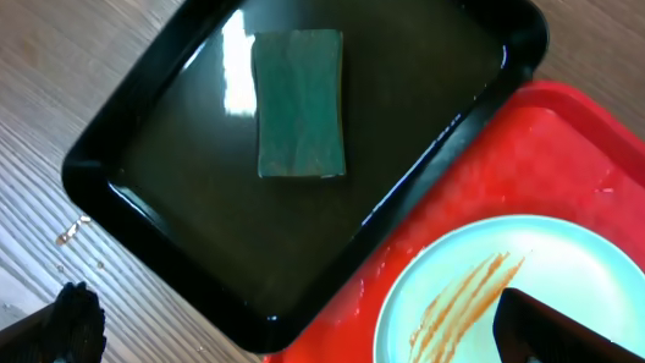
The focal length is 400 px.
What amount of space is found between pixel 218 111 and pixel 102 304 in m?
0.17

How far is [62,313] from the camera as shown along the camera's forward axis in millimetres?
79

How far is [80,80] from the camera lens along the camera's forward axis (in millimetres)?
276

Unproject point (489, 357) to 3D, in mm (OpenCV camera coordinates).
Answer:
(116, 123, 286)

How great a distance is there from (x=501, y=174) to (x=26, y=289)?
0.36 m

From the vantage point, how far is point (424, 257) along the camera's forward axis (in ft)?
0.91

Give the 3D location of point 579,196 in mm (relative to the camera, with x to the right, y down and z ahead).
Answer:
(174, 10, 278)

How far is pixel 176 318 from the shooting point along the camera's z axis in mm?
289

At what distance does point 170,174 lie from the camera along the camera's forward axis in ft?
0.92

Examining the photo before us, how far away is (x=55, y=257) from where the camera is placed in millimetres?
287

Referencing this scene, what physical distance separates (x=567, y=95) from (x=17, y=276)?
41.3cm

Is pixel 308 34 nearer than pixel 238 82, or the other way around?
pixel 308 34

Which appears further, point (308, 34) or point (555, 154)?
point (555, 154)

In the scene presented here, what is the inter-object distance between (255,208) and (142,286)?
0.10 metres

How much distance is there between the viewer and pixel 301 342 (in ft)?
0.95

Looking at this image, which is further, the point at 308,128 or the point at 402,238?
the point at 402,238

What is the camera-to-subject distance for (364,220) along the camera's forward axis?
11.03 inches

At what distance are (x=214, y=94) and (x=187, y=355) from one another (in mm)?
193

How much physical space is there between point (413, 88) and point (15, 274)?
326 millimetres

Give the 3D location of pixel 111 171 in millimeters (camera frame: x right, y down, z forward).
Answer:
(-154, -7, 281)

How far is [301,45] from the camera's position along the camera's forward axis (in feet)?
0.81
